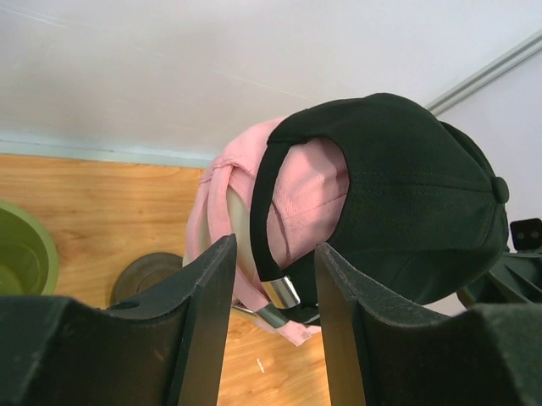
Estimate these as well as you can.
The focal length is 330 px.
Query: Relative to the gripper, how far over to the left or right is the black hat at <422, 226>?
1) 7.9 centimeters right
2) 7.9 centimeters left
Result: 1
Query: In the approach direction, what's the distance between the fingertips and the black hat at <422, 226>?
1) 1.4 centimeters
2) 0.8 centimeters
3) 2.5 centimeters
Result: 3
Query: Does the pink hat at <311, 188> sit on the left-hand side of the gripper in this picture?
1) No
2) Yes
Result: 1
Query: Given the gripper's current pointing direction, how far ahead of the fingertips is the pink hat at <311, 188>?
1) 9.1 centimeters
2) 15.5 centimeters
3) 5.4 centimeters
Result: 3
